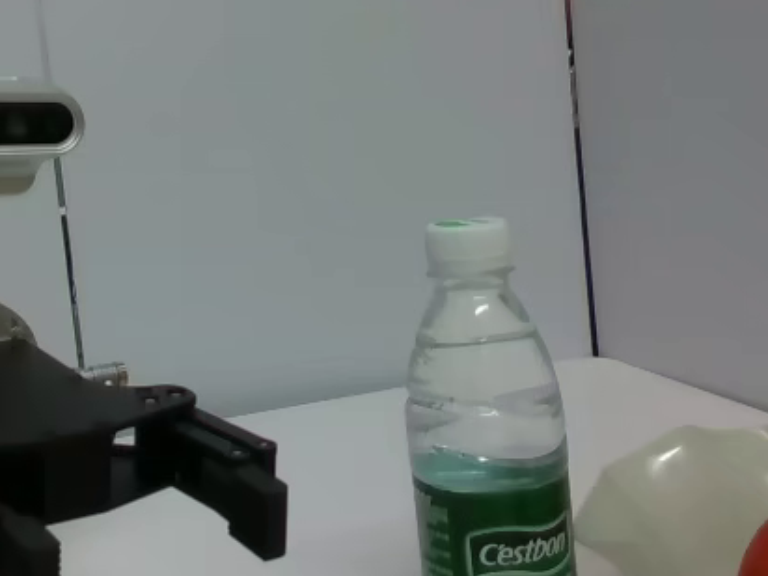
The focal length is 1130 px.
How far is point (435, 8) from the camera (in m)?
0.857
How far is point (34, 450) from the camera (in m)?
0.312
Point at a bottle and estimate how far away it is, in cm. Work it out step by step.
Location: (485, 422)
Opposite edges: (409, 434), (563, 422)
Size in pixels = √((563 - 409)² + (434 - 422)²) = 154 px
True size ≈ 5.8 cm
Distance from the camera = focal length · true size / size in pixels = 1130 · 5.8 / 154 = 42.6 cm
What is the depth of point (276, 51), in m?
0.836
